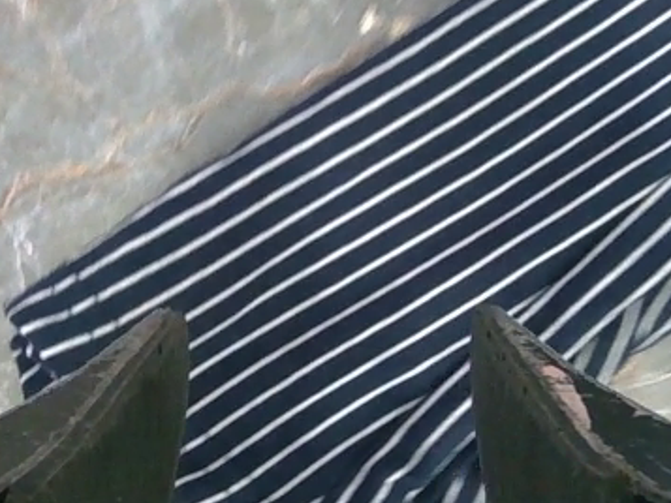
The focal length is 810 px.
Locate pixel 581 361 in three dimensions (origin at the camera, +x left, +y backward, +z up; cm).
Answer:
(-5.9, -19.5, -2.6)

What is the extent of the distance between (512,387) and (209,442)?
9.8 centimetres

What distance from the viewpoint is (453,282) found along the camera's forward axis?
19.2 centimetres

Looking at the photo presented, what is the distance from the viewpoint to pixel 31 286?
190mm

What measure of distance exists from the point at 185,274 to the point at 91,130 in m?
0.040

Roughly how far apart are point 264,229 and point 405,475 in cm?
6.6

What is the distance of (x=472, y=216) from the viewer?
19.3 cm

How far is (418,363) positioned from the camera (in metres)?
0.192

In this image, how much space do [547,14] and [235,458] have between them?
12.9 centimetres

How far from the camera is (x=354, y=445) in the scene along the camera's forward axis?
19.1cm

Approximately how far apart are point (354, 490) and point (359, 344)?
1.33 inches

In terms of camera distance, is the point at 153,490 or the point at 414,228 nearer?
the point at 153,490

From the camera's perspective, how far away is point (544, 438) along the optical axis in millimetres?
96

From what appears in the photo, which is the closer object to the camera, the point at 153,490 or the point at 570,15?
the point at 153,490

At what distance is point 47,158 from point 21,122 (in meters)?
0.010

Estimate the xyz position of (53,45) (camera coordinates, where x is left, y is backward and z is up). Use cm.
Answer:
(6.6, -18.9, 4.8)

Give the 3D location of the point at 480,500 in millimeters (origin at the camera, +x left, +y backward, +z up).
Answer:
(-34, -192, -58)

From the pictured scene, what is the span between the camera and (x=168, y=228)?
7.52 inches

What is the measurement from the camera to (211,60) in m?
0.191

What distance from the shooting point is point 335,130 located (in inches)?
7.57

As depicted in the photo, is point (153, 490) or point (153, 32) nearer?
point (153, 490)
